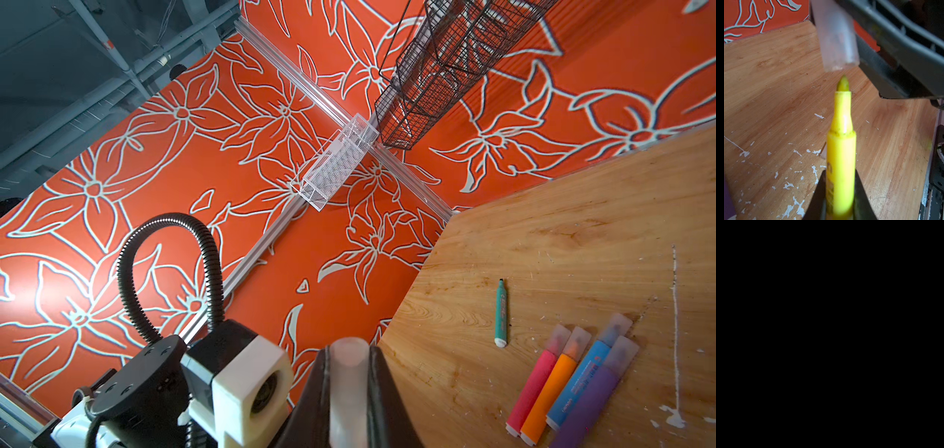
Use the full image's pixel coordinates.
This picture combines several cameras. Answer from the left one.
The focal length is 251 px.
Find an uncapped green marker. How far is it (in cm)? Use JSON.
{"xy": [501, 313], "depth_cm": 40.0}
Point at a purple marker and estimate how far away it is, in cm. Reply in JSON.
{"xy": [594, 399], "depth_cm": 24.4}
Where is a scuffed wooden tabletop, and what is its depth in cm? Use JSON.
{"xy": [580, 217], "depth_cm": 40.4}
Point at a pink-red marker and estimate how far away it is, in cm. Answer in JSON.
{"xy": [532, 388], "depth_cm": 29.2}
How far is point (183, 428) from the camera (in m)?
0.18
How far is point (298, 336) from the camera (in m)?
0.70
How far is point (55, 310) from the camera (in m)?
0.59
